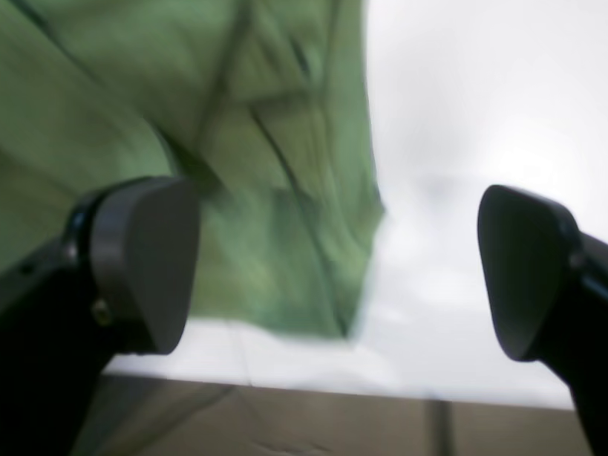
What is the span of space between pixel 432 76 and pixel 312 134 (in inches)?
2.28

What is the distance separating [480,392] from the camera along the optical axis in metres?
0.218

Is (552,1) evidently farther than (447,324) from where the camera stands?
No

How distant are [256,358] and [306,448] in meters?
0.077

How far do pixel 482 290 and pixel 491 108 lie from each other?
3.46 inches

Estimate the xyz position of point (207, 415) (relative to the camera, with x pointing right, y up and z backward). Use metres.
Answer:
(-0.066, -0.129, -0.280)

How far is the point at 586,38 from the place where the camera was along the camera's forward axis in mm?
153

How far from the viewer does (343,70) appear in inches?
7.06

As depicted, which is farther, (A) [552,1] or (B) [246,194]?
(B) [246,194]

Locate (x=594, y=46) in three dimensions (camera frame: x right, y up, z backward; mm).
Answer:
(114, 71, -153)

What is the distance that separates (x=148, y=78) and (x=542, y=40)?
0.168 m

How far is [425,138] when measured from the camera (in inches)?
7.12

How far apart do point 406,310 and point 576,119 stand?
0.387 feet

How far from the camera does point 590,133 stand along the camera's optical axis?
16.3cm

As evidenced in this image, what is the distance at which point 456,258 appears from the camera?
19.5cm

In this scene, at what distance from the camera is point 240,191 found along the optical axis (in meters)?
0.209

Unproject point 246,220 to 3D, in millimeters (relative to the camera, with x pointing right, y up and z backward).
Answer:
(-30, 3, -217)

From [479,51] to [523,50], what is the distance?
0.056 ft

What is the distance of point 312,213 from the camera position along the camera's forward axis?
8.12 inches

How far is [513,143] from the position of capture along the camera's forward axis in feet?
0.564
